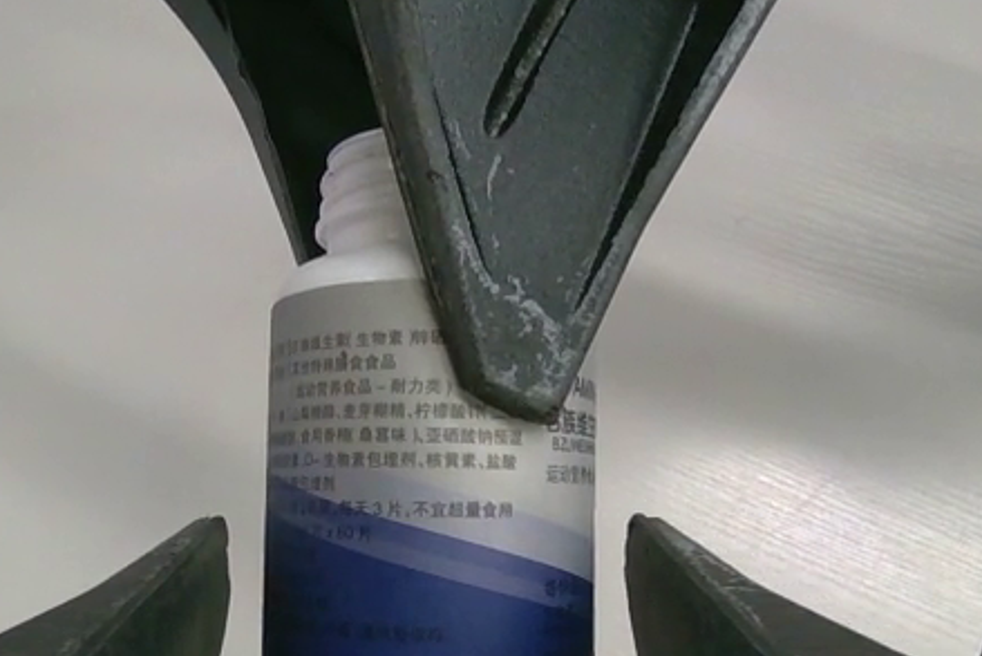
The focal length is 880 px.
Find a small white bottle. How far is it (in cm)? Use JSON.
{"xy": [428, 556], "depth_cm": 11.3}
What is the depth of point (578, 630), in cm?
12.3
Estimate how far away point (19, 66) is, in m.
0.563
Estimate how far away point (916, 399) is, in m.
0.425
